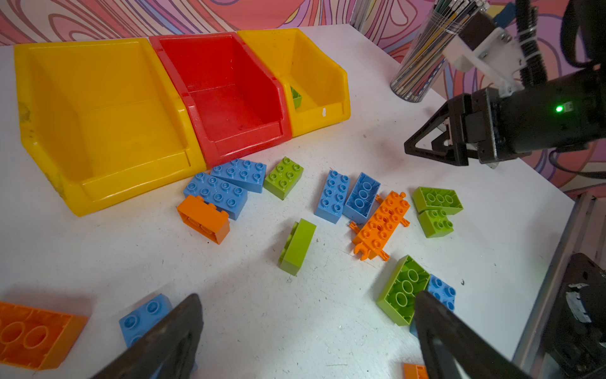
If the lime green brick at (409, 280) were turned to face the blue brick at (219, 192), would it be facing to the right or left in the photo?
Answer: left
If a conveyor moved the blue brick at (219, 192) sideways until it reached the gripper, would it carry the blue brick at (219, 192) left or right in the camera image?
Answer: right
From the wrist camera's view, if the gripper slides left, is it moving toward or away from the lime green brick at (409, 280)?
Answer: away from
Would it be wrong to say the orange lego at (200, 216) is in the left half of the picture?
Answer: no
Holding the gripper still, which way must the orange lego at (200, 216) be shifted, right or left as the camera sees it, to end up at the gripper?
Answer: right
